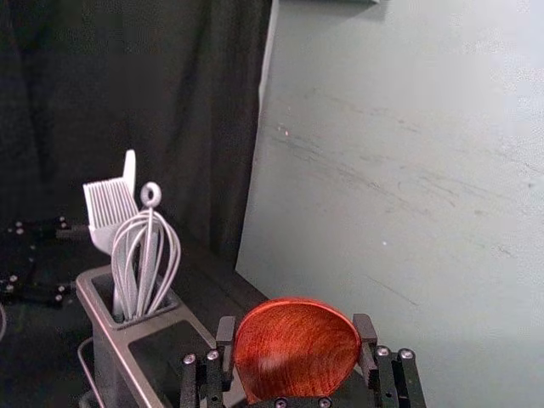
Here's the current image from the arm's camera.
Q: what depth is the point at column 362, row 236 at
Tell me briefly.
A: From the viewpoint of this photo, the point at column 362, row 236 is 73.9 centimetres away.
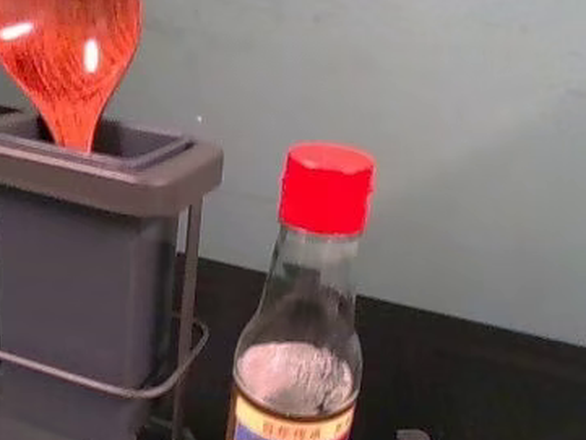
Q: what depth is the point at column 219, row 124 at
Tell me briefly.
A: From the viewpoint of this photo, the point at column 219, row 124 is 80.1 centimetres away.
